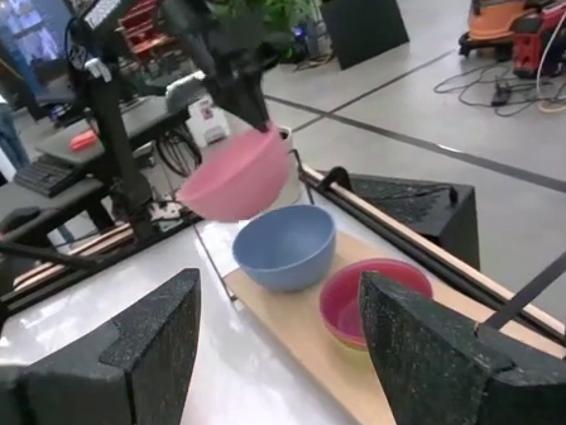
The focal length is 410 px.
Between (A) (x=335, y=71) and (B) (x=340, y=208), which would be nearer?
(B) (x=340, y=208)

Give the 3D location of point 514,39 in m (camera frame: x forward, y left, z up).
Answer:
(3.103, -1.656, 1.241)

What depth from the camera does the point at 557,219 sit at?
1.887 meters

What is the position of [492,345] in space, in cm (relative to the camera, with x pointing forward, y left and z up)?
(6.8, -3.3, -2.1)

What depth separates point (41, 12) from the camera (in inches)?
43.89

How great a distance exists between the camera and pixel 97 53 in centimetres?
65.9

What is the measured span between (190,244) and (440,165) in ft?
6.644

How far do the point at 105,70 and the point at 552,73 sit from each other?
324.4 cm

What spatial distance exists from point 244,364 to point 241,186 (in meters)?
0.262

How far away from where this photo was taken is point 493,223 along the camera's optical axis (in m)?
1.976

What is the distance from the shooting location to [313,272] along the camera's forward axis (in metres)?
0.559

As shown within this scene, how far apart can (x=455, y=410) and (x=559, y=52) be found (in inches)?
141.29

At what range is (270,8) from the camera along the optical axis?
680 mm

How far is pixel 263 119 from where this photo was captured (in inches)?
20.93

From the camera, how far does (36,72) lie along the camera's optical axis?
4.483ft

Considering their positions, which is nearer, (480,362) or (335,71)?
(480,362)

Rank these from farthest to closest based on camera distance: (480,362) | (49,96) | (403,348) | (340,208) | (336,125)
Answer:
(336,125) > (49,96) > (340,208) > (403,348) > (480,362)

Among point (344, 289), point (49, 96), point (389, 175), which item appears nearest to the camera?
point (344, 289)

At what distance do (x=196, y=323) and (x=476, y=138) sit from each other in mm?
2865

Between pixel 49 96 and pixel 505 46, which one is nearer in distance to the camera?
pixel 49 96

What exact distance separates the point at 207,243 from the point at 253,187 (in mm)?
413

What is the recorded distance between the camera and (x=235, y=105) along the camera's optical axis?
20.71 inches

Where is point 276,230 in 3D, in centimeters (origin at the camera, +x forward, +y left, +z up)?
(64.5, 1.3, -2.9)
